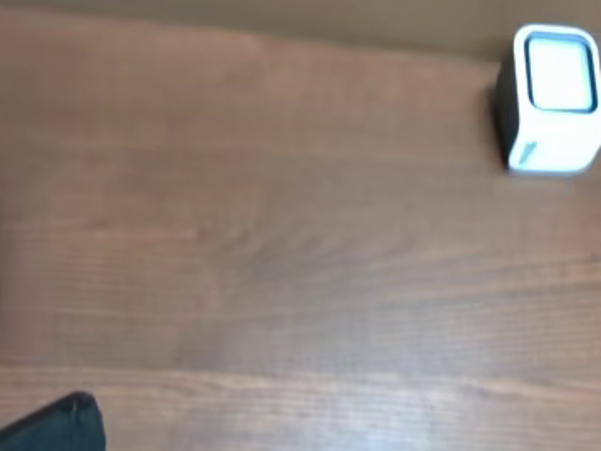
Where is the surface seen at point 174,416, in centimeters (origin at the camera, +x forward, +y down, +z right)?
(40.5, 13.7, -8.8)

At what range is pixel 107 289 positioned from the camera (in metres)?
0.453

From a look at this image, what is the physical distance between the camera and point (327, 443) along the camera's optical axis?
397mm

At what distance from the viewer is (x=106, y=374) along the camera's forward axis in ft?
1.377

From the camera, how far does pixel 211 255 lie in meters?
0.471

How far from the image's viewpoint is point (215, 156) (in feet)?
1.715

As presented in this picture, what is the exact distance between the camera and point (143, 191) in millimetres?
500

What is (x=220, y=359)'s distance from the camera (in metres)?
0.427

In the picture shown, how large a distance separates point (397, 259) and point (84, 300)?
0.255 metres

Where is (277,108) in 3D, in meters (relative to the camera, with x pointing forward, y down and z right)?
(0.556, -0.118, -0.021)

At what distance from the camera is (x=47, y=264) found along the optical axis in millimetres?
463

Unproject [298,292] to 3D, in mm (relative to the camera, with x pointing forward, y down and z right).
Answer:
(456, 55, 0)

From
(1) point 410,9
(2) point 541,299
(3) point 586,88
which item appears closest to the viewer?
(2) point 541,299

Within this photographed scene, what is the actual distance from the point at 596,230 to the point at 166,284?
40.0 centimetres

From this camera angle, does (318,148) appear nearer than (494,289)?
No

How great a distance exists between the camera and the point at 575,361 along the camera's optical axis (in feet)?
1.414

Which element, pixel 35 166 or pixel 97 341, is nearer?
pixel 97 341

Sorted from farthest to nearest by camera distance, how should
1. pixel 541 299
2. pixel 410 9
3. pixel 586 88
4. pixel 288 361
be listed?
pixel 410 9 > pixel 586 88 > pixel 541 299 > pixel 288 361

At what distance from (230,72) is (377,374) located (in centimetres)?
34.1

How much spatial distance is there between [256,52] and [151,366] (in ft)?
1.124

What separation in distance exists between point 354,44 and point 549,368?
1.305ft

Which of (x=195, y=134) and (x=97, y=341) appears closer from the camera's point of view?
(x=97, y=341)

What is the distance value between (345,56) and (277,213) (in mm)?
216
